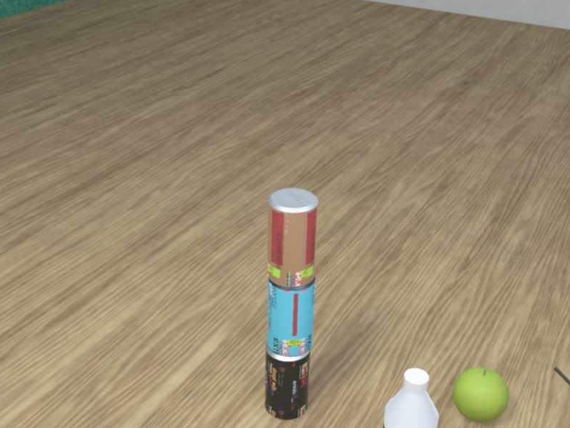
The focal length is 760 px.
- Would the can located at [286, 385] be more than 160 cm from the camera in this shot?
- No.
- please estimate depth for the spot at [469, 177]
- The camera is 192 cm from the spot at [469, 177].
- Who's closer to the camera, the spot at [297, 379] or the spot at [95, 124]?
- Should be the spot at [297, 379].
